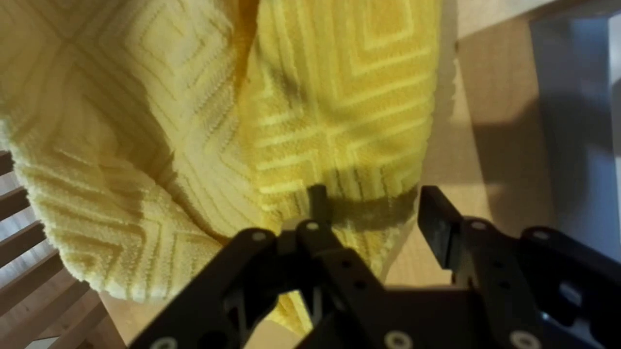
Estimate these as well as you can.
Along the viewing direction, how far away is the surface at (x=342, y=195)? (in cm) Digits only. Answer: 15.8
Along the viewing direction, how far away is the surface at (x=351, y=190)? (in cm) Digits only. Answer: 15.7
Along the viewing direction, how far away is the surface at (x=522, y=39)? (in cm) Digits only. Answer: 18.5
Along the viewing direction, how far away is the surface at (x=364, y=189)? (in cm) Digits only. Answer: 15.6
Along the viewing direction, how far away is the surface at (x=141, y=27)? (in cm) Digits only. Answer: 18.3
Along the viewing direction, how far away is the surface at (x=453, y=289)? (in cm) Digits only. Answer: 9.7
